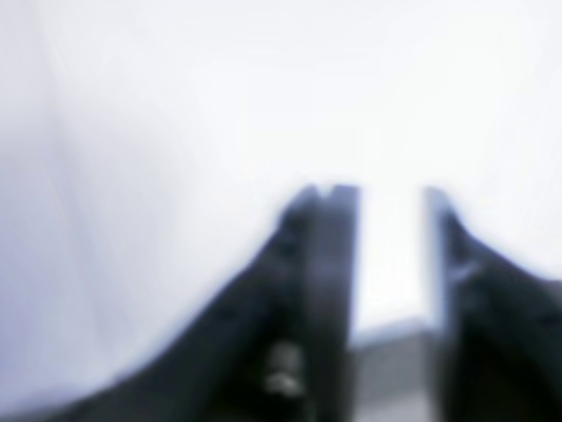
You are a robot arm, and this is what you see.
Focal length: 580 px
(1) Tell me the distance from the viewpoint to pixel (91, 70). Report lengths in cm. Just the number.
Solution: 22.0
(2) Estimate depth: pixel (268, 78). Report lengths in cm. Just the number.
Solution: 22.7
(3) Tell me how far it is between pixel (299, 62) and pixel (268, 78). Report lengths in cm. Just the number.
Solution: 1.4
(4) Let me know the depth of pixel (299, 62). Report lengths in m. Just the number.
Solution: 0.229
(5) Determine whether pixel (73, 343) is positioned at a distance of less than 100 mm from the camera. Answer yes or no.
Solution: no
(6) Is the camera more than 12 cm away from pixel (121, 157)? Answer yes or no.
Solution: yes
